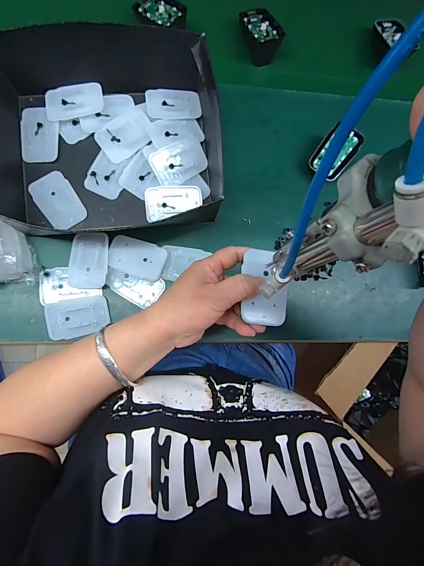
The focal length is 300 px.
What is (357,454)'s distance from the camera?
0.248 m

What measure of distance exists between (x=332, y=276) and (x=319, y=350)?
0.558 meters

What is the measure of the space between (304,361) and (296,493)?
73.8 centimetres

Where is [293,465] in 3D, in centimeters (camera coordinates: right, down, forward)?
(6.6, 14.7, 24.3)

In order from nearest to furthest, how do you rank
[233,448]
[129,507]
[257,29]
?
[129,507] < [233,448] < [257,29]

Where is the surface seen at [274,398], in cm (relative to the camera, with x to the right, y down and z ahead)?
(6.2, 11.5, 29.9)

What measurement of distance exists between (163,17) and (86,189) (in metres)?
0.243

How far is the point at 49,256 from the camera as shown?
350 millimetres

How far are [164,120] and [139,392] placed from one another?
32.3cm

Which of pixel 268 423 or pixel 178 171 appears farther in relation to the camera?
pixel 178 171

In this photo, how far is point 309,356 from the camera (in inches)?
35.80

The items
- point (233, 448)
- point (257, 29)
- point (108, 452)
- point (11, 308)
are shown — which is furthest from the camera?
point (257, 29)

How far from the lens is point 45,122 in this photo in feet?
1.154

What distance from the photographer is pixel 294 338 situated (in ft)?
1.289

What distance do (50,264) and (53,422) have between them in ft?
0.583

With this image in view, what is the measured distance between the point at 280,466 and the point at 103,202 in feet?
1.098

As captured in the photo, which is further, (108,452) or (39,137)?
(39,137)

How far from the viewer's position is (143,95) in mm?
371

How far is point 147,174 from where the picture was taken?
0.369 meters

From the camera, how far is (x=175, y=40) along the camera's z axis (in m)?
0.336

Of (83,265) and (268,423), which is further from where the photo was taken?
(83,265)

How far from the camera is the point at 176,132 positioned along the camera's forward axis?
1.210 feet

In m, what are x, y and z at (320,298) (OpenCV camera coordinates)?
(0.144, 0.020, 0.395)
